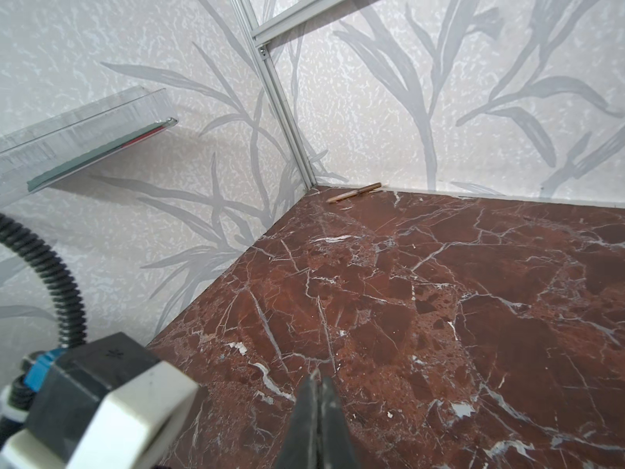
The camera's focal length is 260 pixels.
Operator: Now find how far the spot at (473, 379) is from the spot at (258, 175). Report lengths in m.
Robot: ~0.653 meters
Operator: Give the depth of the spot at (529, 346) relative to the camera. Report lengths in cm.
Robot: ~30.5 centimeters
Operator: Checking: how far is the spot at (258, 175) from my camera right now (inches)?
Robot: ~30.0 inches
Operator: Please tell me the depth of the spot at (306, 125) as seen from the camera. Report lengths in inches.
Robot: ~29.9 inches
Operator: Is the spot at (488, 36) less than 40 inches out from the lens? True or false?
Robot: True
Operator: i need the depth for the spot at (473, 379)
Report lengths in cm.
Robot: ~30.1 centimeters
